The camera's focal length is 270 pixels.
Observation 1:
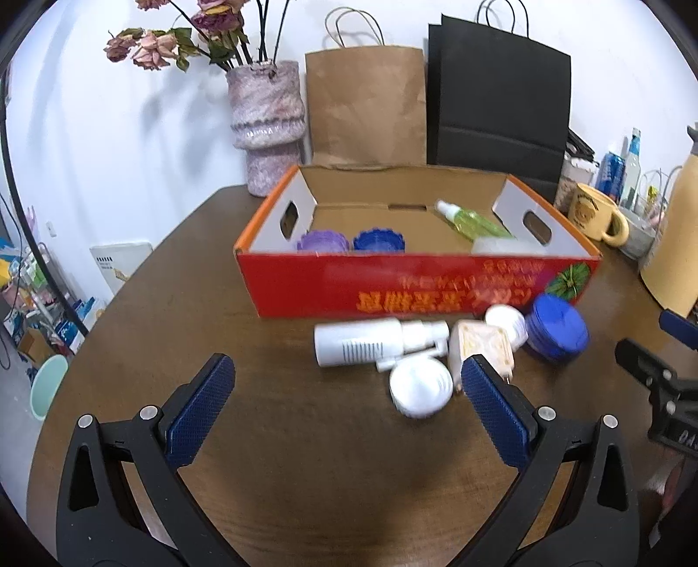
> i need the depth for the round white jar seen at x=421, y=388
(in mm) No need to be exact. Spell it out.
one hundred fifty-four millimetres
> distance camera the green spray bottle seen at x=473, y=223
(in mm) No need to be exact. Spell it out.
three hundred six millimetres
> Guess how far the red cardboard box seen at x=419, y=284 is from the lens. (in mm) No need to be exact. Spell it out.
one hundred ninety millimetres
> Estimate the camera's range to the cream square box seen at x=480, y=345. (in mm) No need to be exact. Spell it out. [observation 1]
one hundred fifty-seven millimetres
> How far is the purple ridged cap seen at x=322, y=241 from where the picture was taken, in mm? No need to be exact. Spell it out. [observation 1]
two hundred seventy-seven millimetres
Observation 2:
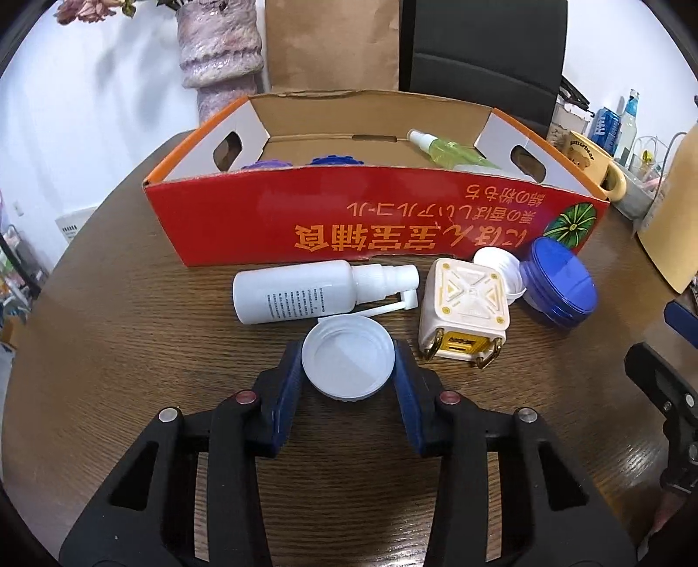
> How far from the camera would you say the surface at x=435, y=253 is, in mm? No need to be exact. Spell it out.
one hundred sixty-seven millimetres
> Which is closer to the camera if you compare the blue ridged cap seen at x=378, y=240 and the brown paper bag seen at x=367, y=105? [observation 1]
the blue ridged cap
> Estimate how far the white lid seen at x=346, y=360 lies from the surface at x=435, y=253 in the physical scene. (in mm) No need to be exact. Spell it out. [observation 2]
ninety-five millimetres
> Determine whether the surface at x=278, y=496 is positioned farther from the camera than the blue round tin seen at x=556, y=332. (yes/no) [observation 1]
no
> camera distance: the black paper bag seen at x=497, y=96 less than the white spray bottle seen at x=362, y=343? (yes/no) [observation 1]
no
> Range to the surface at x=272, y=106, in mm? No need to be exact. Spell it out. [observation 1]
three hundred forty millimetres
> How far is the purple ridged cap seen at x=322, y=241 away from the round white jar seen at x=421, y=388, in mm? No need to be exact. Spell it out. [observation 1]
one hundred seventy-nine millimetres
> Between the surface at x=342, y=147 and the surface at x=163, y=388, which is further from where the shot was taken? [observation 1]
the surface at x=342, y=147
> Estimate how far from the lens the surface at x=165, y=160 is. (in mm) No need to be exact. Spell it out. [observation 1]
five hundred five millimetres
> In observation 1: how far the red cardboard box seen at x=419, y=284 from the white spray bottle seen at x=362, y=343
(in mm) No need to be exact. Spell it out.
fifty-nine millimetres
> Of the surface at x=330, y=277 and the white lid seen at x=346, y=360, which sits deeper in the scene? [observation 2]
the surface at x=330, y=277
